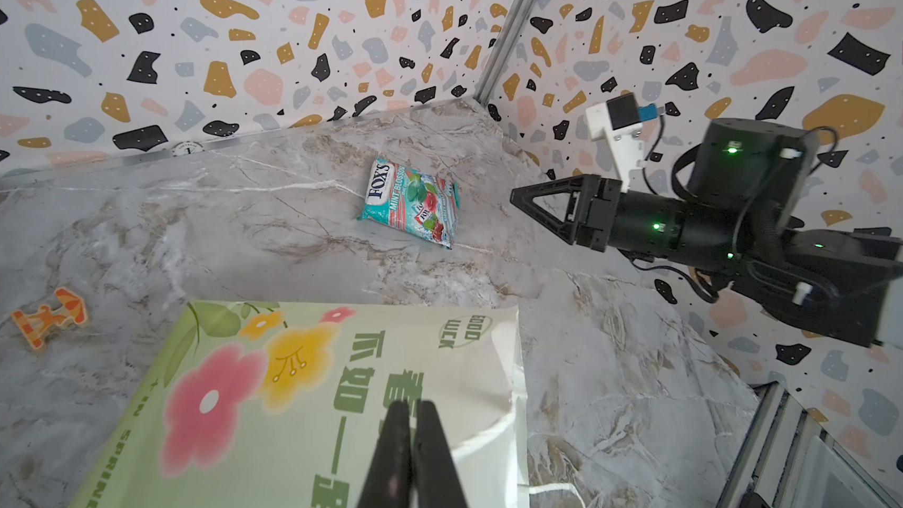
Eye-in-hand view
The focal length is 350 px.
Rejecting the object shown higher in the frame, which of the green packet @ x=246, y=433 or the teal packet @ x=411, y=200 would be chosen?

the green packet

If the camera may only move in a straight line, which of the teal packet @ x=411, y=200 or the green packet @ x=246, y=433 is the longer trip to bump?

the teal packet

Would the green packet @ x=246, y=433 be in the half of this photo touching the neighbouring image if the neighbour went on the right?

no

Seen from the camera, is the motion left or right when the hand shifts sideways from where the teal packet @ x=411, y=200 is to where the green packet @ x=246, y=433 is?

left

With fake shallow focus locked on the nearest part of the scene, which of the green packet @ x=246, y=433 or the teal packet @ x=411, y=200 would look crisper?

the green packet

